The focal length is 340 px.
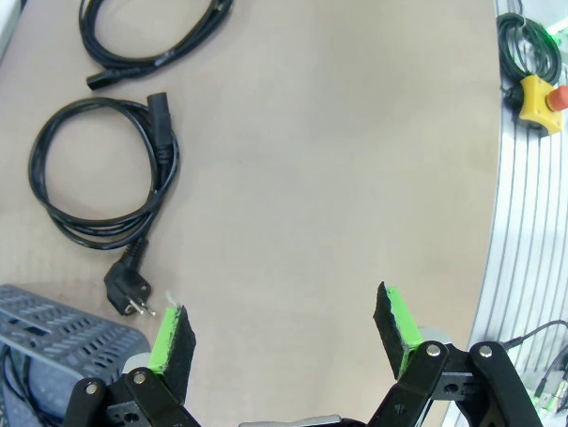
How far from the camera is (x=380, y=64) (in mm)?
303

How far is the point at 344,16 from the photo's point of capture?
11.96 inches

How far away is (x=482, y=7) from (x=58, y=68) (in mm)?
497

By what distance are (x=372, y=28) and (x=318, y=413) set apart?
0.384 meters

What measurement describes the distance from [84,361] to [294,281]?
0.596ft

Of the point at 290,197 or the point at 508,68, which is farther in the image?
the point at 508,68

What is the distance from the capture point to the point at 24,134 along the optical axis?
0.287 metres

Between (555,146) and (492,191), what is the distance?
0.324m

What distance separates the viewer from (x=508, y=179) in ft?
1.476

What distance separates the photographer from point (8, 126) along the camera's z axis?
0.287m

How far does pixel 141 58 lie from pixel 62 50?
0.379ft

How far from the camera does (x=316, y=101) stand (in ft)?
0.980

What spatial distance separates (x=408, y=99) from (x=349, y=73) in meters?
0.062

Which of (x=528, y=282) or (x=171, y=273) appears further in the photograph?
(x=528, y=282)

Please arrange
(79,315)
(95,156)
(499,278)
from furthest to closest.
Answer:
(499,278) > (95,156) > (79,315)

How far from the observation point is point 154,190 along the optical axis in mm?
276

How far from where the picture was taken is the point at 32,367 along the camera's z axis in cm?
27.5

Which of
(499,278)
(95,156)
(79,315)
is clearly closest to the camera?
(79,315)

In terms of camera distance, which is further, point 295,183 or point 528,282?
point 528,282

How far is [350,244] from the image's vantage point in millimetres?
295

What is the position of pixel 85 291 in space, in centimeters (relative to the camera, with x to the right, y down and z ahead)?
(-19.2, 7.4, 28.5)

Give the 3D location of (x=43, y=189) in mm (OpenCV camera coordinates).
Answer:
(-240, -25, 281)

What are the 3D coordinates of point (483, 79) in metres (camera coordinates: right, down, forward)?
(0.217, -0.147, 0.307)
